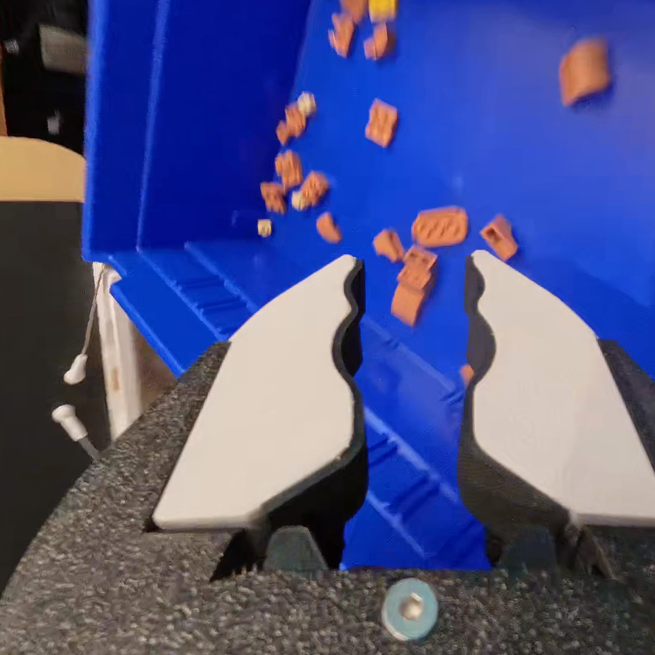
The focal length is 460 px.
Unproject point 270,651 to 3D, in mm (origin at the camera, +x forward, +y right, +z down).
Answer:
(51, -5, 32)

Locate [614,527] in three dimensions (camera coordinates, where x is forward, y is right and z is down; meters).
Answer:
(0.057, 0.039, 0.026)

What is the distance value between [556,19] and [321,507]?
0.622 ft

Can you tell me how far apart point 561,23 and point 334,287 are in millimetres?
145

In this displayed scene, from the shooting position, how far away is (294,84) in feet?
0.897

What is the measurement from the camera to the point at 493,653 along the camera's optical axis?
0.046m

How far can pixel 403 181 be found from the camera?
22.7 cm

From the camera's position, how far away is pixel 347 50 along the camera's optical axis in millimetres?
235

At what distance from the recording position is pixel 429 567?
6.14 inches

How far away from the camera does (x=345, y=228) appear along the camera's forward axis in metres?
0.264

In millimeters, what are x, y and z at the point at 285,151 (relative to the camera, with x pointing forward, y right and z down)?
(292, -22, -112)

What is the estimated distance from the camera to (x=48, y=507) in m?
0.394

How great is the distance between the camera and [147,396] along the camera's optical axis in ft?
1.320

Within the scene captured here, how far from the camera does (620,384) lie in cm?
7.5
